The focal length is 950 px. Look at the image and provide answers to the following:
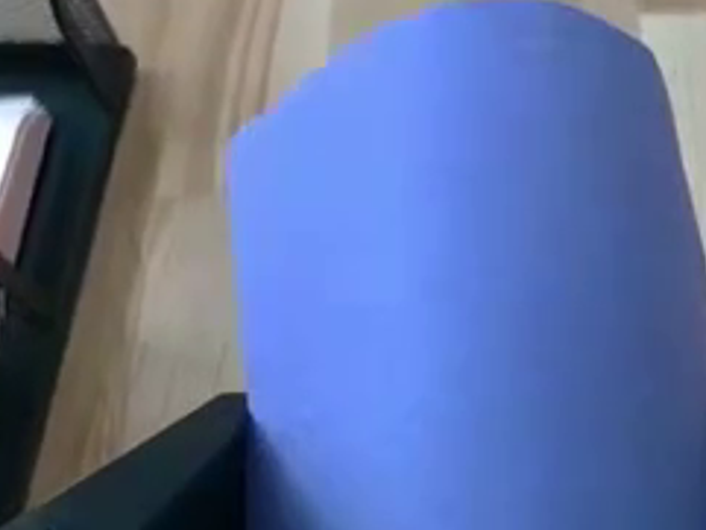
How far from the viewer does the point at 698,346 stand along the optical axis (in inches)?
3.72

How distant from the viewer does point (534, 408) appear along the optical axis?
0.08 metres

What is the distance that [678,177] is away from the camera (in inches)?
3.99

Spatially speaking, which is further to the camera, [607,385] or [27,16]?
[27,16]

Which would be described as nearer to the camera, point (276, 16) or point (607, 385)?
point (607, 385)

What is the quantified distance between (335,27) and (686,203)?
188 millimetres

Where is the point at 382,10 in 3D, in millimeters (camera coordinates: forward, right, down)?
(275, 9, -73)

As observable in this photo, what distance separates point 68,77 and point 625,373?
0.22 m

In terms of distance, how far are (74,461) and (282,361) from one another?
5.91 inches

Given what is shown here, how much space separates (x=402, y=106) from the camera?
0.09 metres

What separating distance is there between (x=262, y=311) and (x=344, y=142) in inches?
0.78

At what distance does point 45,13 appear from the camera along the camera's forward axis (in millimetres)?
257

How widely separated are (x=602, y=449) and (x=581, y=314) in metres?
0.01

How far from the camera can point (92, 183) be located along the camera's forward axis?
256 millimetres

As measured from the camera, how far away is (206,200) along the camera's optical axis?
254mm

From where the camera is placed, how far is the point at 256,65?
0.27 metres

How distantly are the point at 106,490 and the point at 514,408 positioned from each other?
3.5cm

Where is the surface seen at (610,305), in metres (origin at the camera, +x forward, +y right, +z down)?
(0.087, 0.024, 0.004)

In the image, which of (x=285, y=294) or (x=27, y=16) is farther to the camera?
(x=27, y=16)

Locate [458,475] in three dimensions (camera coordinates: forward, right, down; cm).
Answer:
(8.2, 0.9, 1.8)

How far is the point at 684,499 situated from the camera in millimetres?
86
